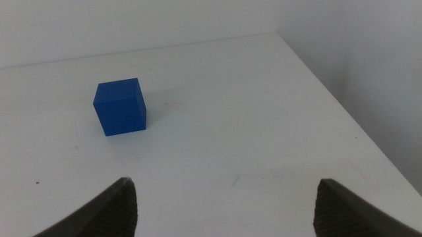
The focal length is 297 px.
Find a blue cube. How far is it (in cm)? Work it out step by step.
Location: (120, 106)
Edges: (115, 81), (124, 133)
Span in the image = √((124 − 115)² + (133 − 81)²) = 53 px
True span ≈ 6.9 cm
Distance from the camera = focal length × true span / span in the image = 297 × 6.9 / 53 = 38.7 cm
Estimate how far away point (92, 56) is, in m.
0.618
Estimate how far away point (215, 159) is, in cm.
33.2
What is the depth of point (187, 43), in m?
0.621
